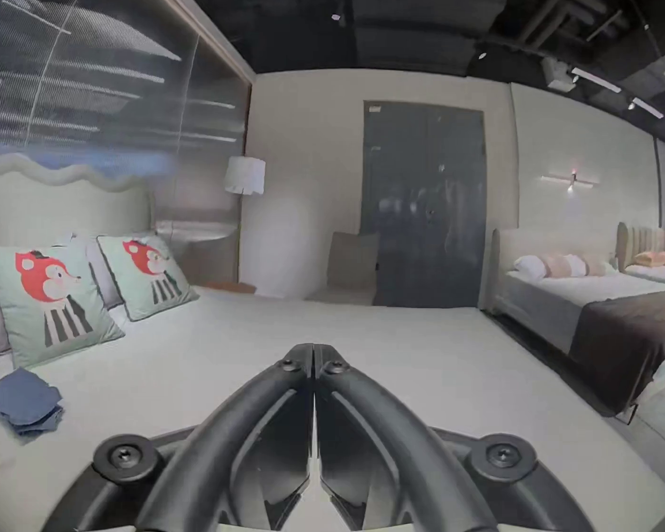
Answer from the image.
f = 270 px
Given 0.3 m, is the surface at (199,410) nearer the camera than that? -> nope
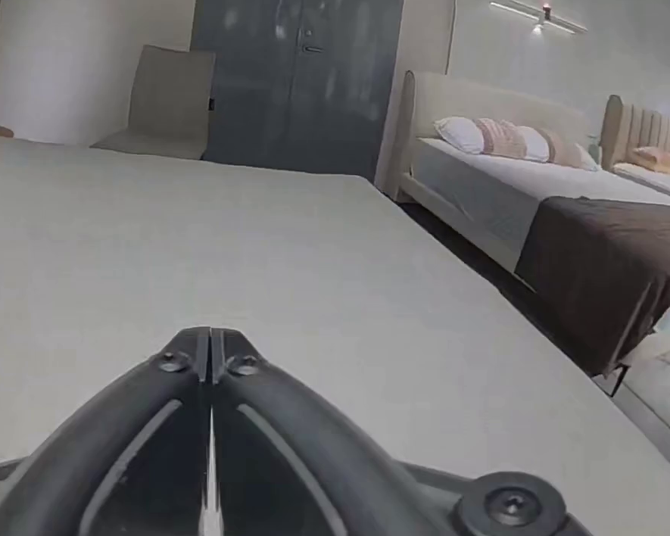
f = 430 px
Given 0.7 m, is the surface at (552,256) nearer the camera than that? -> nope
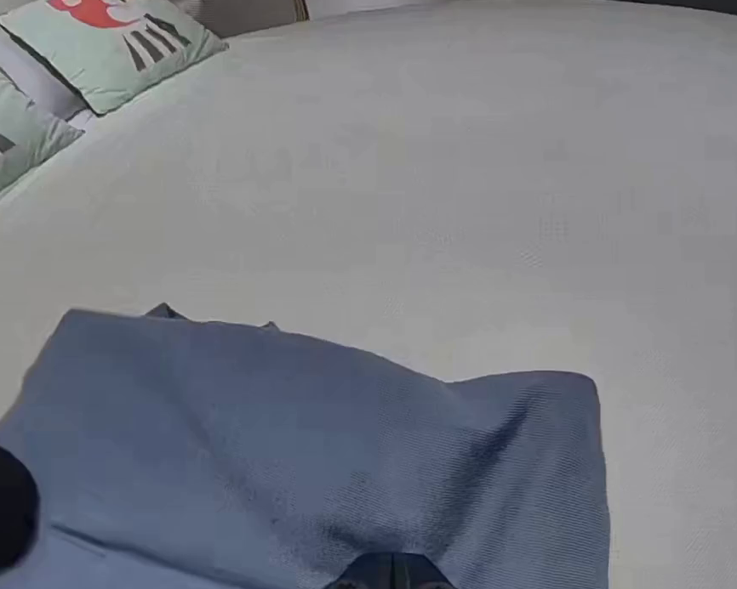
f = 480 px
Given 0.3 m, is the surface at (697,225) nearer the camera than that? -> yep
